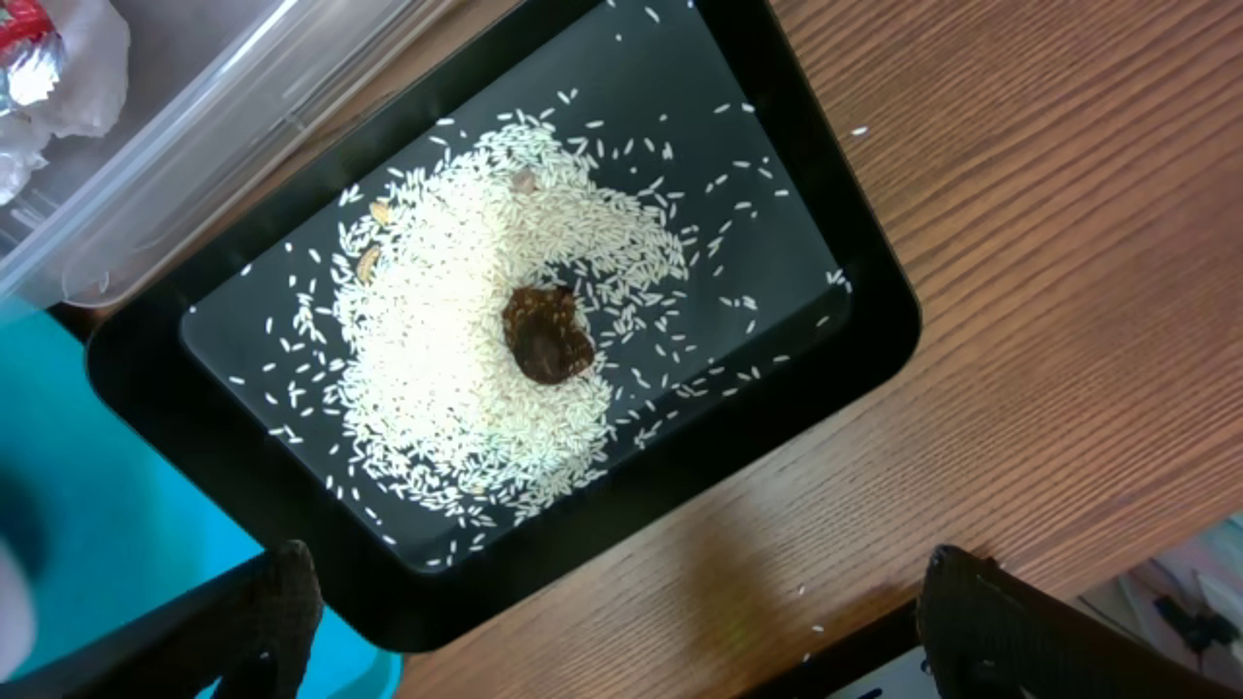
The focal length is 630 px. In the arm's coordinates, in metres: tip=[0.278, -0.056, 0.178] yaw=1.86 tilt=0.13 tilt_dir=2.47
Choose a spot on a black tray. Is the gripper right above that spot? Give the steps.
Black tray: pixel (166, 356)
Spot straight below the gripper: (573, 277)
Error right in the image ≈ -0.167 m
Error up in the image ≈ -0.028 m
Image right, in the arm's axes = (cos(yaw), sin(yaw)) = (cos(1.86), sin(1.86)) = (-0.285, 0.958)
Image up, in the arm's axes = (-sin(yaw), cos(yaw)) = (-0.958, -0.285)
Move = error right × image right + error up × image up = -0.167 × (-0.285, 0.958) + (-0.028) × (-0.958, -0.285) = (0.074, -0.152) m
New position = tip + move = (0.278, -0.056) + (0.074, -0.152) = (0.352, -0.208) m
Length of the move = √(0.074² + (-0.152)²) = 0.169 m
Lined up (within 0.02 m)? 0.169 ≥ 0.02, so no
